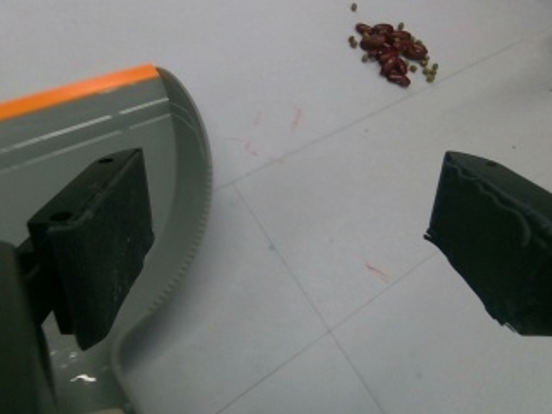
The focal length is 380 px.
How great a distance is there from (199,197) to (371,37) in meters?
0.179

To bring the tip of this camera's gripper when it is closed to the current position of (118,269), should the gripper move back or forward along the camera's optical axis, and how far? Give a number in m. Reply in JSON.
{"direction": "back", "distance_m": 0.024}

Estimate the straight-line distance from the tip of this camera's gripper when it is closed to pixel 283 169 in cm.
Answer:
10.9

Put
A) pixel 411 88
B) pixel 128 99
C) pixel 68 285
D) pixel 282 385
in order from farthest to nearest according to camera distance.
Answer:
1. pixel 411 88
2. pixel 128 99
3. pixel 282 385
4. pixel 68 285

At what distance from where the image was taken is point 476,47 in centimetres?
29.2

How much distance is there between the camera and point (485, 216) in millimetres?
85

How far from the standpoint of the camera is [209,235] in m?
0.192

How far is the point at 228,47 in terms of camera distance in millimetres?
247

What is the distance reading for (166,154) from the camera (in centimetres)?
20.6

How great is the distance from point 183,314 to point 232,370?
0.109 ft

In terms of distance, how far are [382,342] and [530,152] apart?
174 mm

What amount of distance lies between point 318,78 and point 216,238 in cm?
13.1

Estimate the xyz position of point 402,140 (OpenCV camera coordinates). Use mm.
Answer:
(81, -42, 239)

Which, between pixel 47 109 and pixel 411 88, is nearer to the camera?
pixel 47 109

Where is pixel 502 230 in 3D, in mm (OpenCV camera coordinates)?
(49, 5, 81)

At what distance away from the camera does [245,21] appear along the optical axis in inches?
10.23

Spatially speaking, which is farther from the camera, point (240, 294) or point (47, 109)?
point (47, 109)

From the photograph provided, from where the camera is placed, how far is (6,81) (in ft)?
0.679

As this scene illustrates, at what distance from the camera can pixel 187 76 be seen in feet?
0.758

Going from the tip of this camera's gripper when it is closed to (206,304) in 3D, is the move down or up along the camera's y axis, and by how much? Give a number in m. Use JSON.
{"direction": "down", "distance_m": 0.051}

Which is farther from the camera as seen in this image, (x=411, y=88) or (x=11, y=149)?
(x=411, y=88)

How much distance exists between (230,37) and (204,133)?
0.302 ft

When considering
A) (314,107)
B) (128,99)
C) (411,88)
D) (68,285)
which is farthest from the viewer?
(411,88)

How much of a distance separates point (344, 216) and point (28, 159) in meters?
0.170

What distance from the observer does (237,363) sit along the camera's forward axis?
169mm

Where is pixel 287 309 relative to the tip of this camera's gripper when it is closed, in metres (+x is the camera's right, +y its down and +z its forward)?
(0.003, 0.055, 0.075)

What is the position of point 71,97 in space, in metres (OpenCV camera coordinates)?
(-0.116, -0.062, 0.210)
